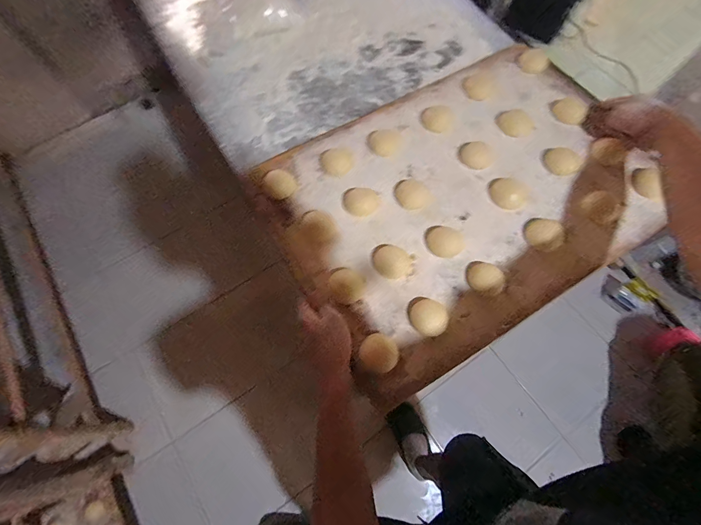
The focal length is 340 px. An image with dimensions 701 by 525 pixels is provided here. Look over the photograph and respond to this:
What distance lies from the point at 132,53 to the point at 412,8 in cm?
158.9

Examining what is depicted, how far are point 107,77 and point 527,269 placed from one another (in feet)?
6.826

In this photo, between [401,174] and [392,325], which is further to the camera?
[401,174]

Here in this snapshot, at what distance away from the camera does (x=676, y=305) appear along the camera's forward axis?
1.312m

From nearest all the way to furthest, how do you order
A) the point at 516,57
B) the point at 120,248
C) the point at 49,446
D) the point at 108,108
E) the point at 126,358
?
the point at 516,57 → the point at 49,446 → the point at 126,358 → the point at 120,248 → the point at 108,108

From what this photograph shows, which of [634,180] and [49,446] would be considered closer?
[634,180]

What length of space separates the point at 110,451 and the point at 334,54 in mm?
1392

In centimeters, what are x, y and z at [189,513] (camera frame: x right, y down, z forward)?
(-54.3, 84.8, 115.7)

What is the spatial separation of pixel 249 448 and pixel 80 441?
22.46 inches

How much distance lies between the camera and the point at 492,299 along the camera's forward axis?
1.568 feet

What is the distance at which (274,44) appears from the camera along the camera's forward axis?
2.343 feet

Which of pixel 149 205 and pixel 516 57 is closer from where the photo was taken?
pixel 516 57

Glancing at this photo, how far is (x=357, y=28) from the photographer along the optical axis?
0.749 meters

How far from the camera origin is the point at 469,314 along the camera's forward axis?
47.2cm

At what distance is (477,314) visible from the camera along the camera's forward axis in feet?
1.549

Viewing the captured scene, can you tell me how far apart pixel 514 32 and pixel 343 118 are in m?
2.191

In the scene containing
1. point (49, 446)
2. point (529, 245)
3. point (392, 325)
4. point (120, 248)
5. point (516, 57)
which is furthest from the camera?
point (120, 248)

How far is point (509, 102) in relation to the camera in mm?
608

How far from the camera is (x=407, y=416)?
1.266 m

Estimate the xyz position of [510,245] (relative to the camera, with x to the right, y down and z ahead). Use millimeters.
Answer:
(239, -26, 513)

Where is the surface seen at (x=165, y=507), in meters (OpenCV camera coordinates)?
(-0.629, 0.836, 1.167)

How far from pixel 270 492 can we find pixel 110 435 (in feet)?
1.999

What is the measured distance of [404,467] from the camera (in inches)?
46.91
